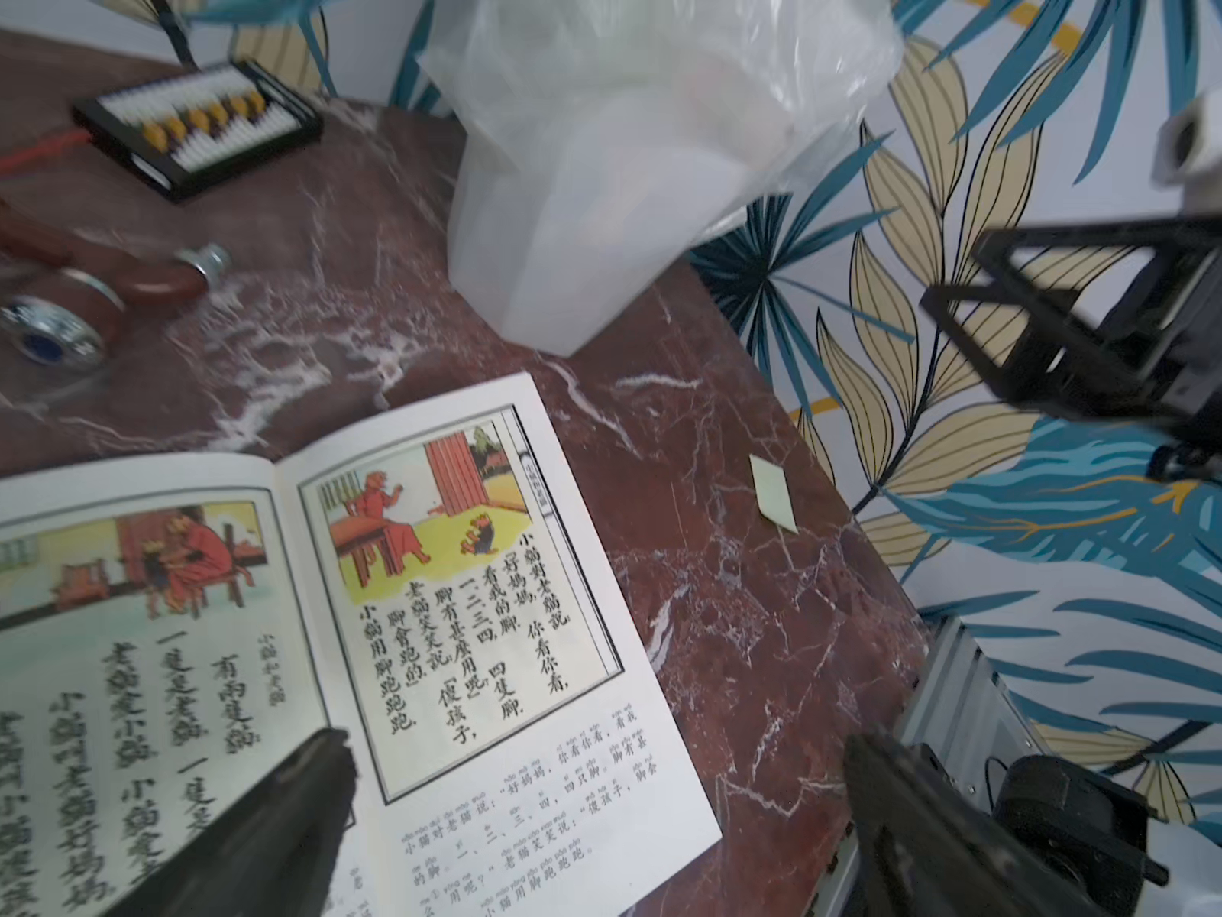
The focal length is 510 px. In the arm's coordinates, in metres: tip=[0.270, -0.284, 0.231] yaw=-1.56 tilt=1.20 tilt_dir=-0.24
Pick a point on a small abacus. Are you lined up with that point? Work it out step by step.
Small abacus: pixel (199, 128)
Where the gripper would land if lowered vertically: (356, 827)
Gap right in the image ≈ -0.205 m
Gap up in the image ≈ 0.359 m
Image right, in the arm's axes = (cos(yaw), sin(yaw)) = (cos(-1.56), sin(-1.56)) = (0.011, -1.000)
Image up, in the arm's axes = (-sin(yaw), cos(yaw)) = (1.000, 0.011)
Move = gap right · image right + gap up · image up = -0.205 · (0.011, -1.000) + 0.359 · (1.000, 0.011) = (0.357, 0.209) m
New position = tip + move = (0.270, -0.284) + (0.357, 0.209) = (0.627, -0.075) m
Distance to move = √(0.357² + 0.209²) = 0.414 m
Lined up (within 0.02 m)? 0.414 ≥ 0.02, so no
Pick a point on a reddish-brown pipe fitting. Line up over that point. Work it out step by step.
Reddish-brown pipe fitting: pixel (81, 264)
Where the gripper would land if lowered vertically: (356, 827)
Gap right in the image ≈ -0.201 m
Gap up in the image ≈ 0.218 m
Image right, in the arm's axes = (cos(yaw), sin(yaw)) = (cos(-1.56), sin(-1.56)) = (0.011, -1.000)
Image up, in the arm's axes = (-sin(yaw), cos(yaw)) = (1.000, 0.011)
Move = gap right · image right + gap up · image up = -0.201 · (0.011, -1.000) + 0.218 · (1.000, 0.011) = (0.216, 0.203) m
New position = tip + move = (0.270, -0.284) + (0.216, 0.203) = (0.486, -0.081) m
Distance to move = √(0.216² + 0.203²) = 0.296 m
Already lined up (within 0.02 m)? 0.296 ≥ 0.02, so no
